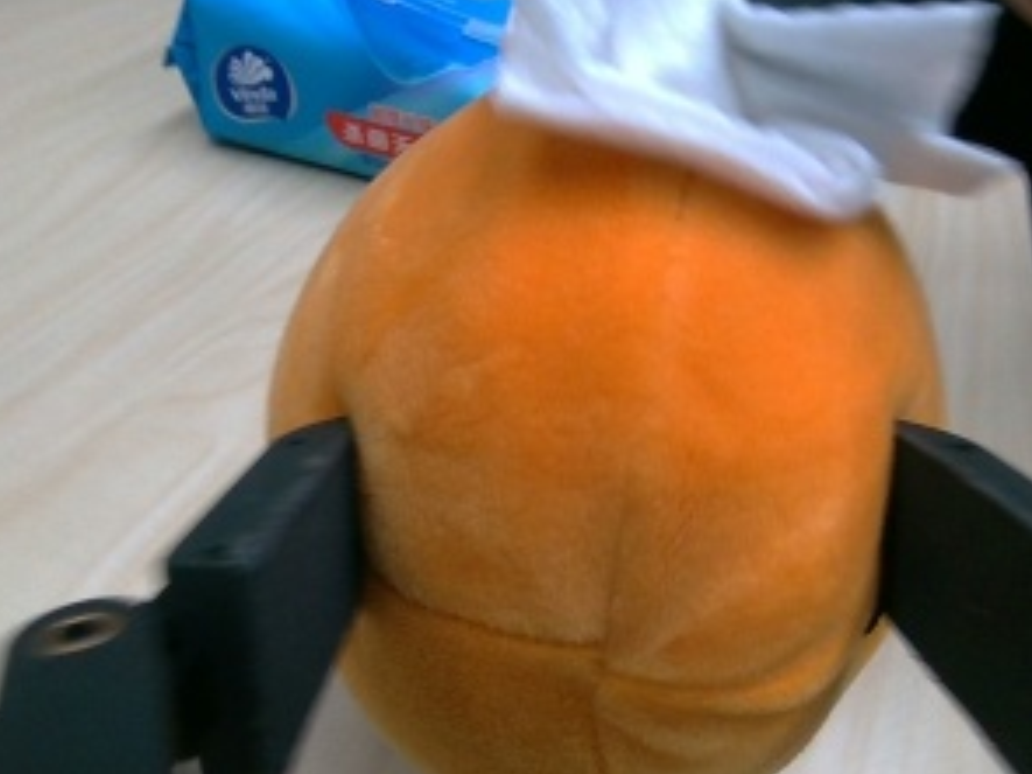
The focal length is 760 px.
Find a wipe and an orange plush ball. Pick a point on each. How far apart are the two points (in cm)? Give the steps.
Wipe: at (799, 99), depth ≈ 8.1 cm
Orange plush ball: at (617, 351), depth ≈ 7.2 cm
Offset in the image plane ≈ 3.4 cm
Depth offset = 8.1 - 7.2 = 0.9 cm
Straight-line distance = sqrt(offset in the image plane^2 + depth offset^2) = sqrt(3.4^2 + 0.9^2) = 3.5 cm
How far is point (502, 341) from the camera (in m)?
0.074
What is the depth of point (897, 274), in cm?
8.9
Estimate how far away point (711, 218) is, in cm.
7.4
